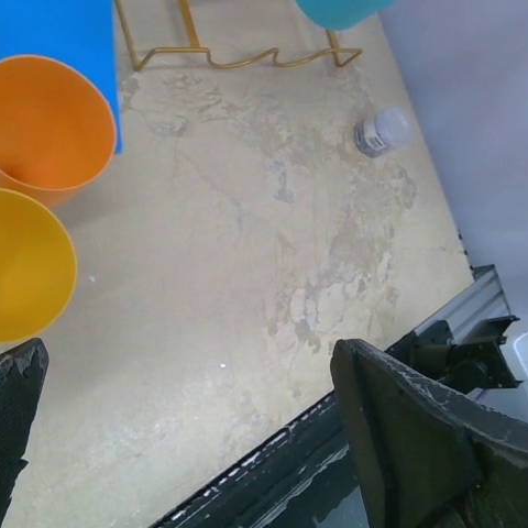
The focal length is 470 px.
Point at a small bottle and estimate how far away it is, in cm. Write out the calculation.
Pixel: (383, 132)
Edge pixels: (357, 143), (407, 121)
Size in the image = √((407 - 357)² + (143 - 121)²) = 55 px
Actual size ≈ 7.5 cm
Distance from the camera = focal length × actual size / size in the image = 470 × 7.5 / 55 = 64.1 cm
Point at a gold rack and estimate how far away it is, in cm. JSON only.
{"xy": [191, 48], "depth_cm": 54.5}
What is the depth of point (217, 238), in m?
0.53
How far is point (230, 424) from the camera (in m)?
0.50
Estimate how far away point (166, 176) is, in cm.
50.4
